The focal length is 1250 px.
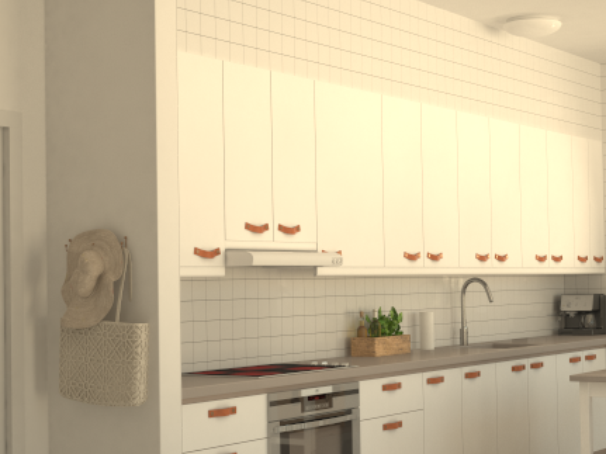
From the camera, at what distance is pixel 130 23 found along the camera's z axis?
490 centimetres

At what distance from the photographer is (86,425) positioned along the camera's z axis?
4980mm

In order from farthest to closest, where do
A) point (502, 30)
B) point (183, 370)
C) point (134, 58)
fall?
point (502, 30) > point (183, 370) > point (134, 58)

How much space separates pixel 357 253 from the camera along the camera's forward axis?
635 centimetres

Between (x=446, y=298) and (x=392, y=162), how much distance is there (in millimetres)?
1382

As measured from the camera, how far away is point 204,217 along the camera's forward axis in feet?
17.8

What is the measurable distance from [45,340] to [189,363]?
869 mm

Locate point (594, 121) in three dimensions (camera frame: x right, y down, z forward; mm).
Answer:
(2094, -759, 8866)

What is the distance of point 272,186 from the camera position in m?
5.81

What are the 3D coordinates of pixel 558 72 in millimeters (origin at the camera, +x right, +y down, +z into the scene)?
(1743, -1054, 8413)

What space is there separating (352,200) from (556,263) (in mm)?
2428

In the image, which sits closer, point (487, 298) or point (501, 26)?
point (501, 26)

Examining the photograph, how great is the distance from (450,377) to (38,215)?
2529mm

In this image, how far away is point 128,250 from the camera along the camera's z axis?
15.9ft

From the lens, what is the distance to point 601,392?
5917 millimetres

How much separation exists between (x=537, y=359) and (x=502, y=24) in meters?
2.05

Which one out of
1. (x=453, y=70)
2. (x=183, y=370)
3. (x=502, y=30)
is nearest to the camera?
(x=183, y=370)

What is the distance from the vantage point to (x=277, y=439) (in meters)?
5.38

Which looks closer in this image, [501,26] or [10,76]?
[10,76]

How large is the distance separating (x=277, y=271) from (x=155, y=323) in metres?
1.65

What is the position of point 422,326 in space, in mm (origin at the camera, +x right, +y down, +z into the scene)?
(704, 588, 7302)

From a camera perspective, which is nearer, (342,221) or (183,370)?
(183,370)

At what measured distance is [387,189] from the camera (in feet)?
21.7
